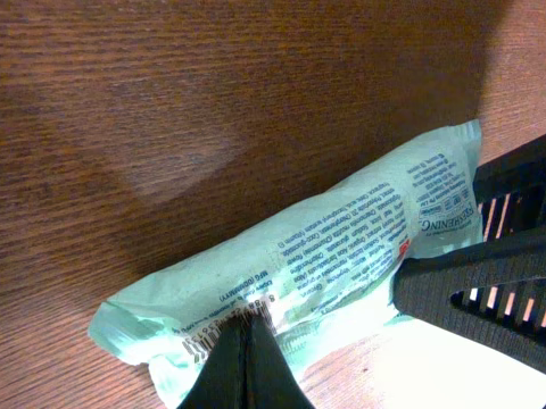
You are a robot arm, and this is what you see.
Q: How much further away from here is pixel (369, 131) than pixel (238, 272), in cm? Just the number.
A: 4.1
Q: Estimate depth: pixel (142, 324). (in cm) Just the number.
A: 8.6
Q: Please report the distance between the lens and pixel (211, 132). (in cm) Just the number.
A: 9.6
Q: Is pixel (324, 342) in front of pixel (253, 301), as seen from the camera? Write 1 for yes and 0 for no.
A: 0
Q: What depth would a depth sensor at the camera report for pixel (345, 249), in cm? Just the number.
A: 10.5
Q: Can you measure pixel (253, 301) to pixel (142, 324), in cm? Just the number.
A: 2.7
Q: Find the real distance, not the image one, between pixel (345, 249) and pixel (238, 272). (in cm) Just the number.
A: 3.2
